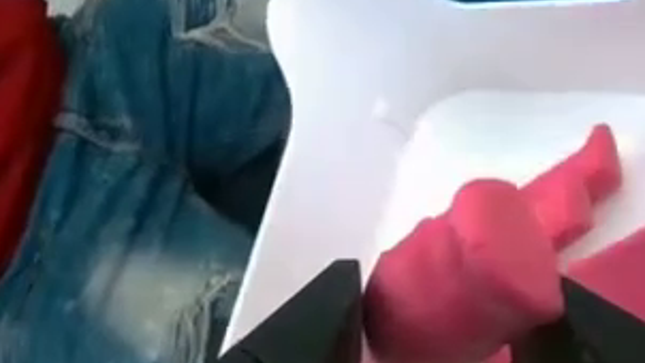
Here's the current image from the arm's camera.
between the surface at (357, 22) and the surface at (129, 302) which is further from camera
surface at (129, 302)
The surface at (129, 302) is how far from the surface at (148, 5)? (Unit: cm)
30.3
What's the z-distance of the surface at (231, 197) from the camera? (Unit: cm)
74.6
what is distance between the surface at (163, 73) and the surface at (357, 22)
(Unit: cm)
53.6
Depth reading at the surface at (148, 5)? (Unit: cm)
72.2
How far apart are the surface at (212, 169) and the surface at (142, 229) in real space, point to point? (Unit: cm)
11.5
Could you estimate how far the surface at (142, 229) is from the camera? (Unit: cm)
66.5
